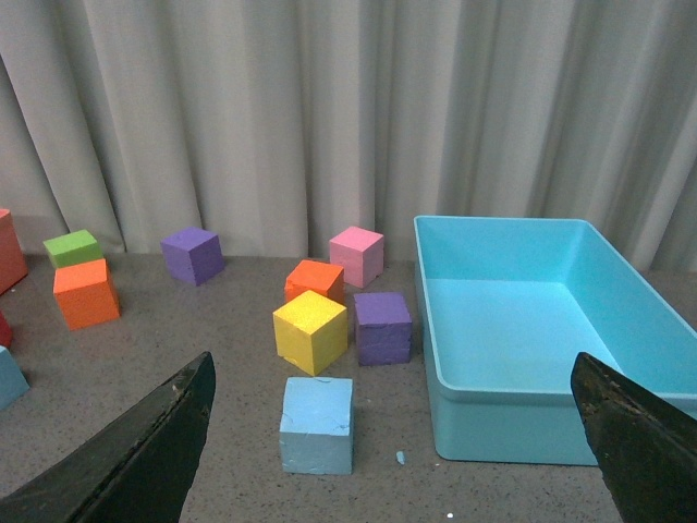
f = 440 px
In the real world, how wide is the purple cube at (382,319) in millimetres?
60 millimetres
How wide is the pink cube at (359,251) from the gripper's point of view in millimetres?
79 millimetres
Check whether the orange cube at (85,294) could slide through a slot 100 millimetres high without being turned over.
Yes
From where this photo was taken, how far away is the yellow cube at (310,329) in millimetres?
456 millimetres
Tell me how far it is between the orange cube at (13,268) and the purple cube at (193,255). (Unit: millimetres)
279 millimetres
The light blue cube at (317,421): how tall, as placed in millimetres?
57 millimetres
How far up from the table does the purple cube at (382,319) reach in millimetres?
63 millimetres
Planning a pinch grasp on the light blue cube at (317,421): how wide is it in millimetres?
60 millimetres
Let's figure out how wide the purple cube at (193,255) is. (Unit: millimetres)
86 millimetres
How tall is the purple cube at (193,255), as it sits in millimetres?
61 millimetres
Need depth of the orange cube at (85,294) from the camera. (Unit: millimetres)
536 millimetres
